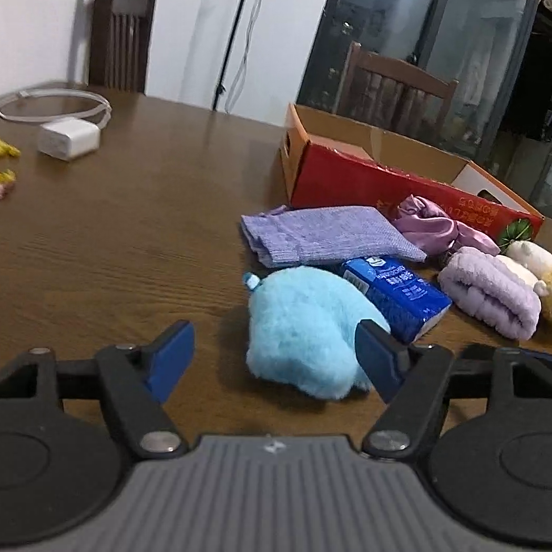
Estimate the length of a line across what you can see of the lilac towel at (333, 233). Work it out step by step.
True size ≈ 12.5 cm
Edge pixels: (246, 238), (397, 231)
Apparent size = √((397 − 246)² + (238 − 231)²) = 151 px
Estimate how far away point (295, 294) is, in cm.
20.9
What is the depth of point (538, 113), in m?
2.703
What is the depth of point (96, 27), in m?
0.672
